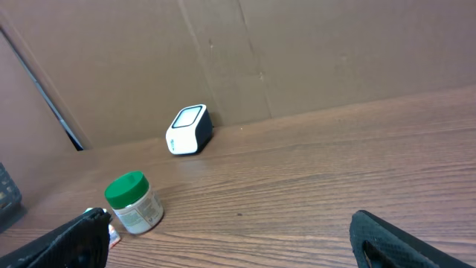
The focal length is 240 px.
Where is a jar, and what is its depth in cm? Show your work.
Pixel: (131, 196)
Edges: (118, 178), (151, 227)
Span in the image = sqrt((151 - 118)^2 + (227 - 178)^2) = 59 px
True span: about 9.8 cm
Depth = focal length * true span / span in the image = 240 * 9.8 / 59 = 39.9 cm
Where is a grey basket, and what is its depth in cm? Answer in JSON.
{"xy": [10, 204], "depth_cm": 57.7}
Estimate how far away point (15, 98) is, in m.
0.89
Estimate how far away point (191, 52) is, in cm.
63.7
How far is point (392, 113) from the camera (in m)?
0.47
